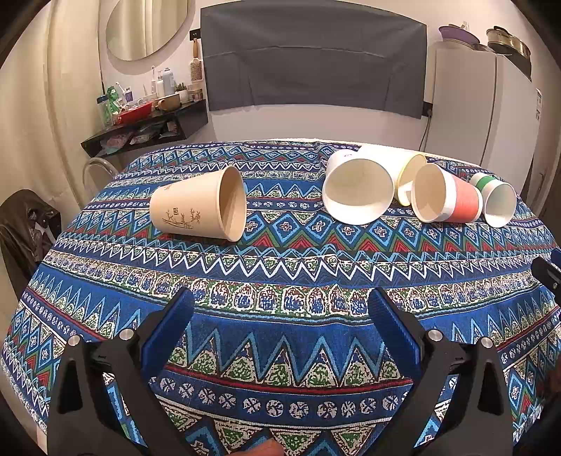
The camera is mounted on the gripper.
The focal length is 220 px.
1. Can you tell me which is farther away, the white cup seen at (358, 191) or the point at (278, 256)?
the white cup seen at (358, 191)
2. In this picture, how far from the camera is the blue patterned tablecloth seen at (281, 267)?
0.183 m
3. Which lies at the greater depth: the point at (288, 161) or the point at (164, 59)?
the point at (164, 59)
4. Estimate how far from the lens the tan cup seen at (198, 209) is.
0.171 m
